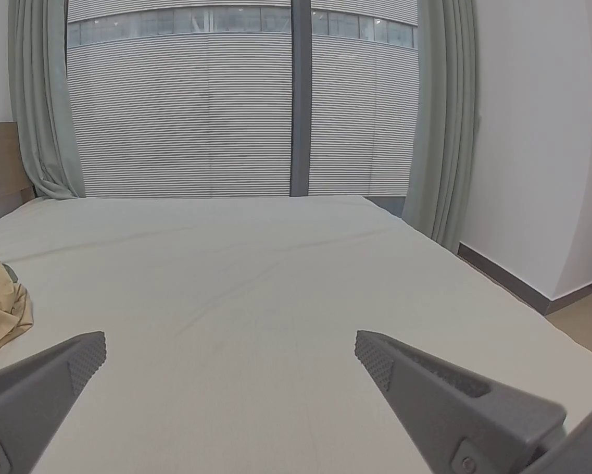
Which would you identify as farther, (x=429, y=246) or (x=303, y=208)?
(x=303, y=208)

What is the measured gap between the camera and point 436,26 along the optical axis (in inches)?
48.58

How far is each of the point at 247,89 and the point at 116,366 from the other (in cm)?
144.0

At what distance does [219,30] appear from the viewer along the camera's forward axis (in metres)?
1.184

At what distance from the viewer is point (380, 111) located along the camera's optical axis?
149.2cm

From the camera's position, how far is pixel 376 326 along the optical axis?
566 mm

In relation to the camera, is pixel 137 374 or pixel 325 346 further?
pixel 325 346

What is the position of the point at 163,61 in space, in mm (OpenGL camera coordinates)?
(-688, 956, -1159)

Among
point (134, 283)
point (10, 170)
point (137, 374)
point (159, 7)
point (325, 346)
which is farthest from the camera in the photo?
point (159, 7)

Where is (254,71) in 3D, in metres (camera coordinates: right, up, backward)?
(-0.195, 0.919, -1.328)

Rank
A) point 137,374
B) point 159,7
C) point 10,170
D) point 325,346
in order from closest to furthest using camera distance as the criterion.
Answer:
point 137,374 < point 325,346 < point 10,170 < point 159,7

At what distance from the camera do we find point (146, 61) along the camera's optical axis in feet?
3.705

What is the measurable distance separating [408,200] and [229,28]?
4.724 feet

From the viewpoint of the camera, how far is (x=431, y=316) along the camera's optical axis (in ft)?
1.971

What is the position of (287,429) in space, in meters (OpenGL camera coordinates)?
(0.000, -0.270, -0.347)

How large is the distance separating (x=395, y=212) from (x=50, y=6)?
7.775ft

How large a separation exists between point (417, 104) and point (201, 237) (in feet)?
4.866

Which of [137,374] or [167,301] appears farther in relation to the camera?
[167,301]

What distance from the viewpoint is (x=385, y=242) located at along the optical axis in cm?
97.9

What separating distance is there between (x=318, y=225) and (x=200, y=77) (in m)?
1.029

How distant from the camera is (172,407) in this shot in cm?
34.5

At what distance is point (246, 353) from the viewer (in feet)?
1.547

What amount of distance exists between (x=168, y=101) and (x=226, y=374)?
1407 millimetres
